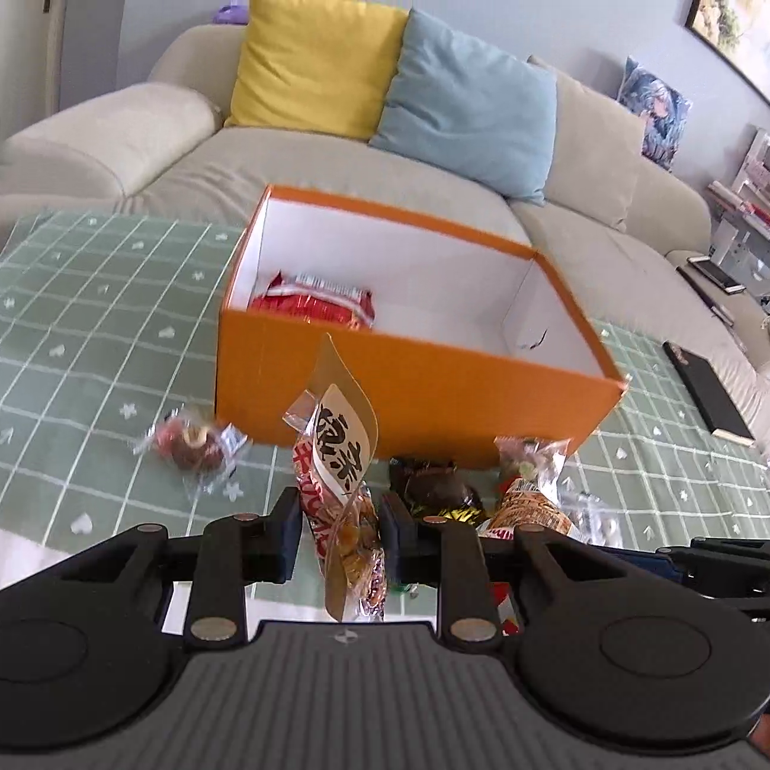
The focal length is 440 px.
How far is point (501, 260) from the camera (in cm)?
44.0
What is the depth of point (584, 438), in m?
0.325
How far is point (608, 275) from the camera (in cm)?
76.1
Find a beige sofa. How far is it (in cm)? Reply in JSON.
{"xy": [118, 148], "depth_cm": 59.7}
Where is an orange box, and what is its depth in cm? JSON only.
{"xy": [403, 379], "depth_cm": 27.4}
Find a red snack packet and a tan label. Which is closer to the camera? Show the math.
Red snack packet: at (314, 302), depth ≈ 41.1 cm
Tan label: at (343, 451), depth ≈ 14.4 cm
Comparison: 14.4 < 41.1
Answer: tan label
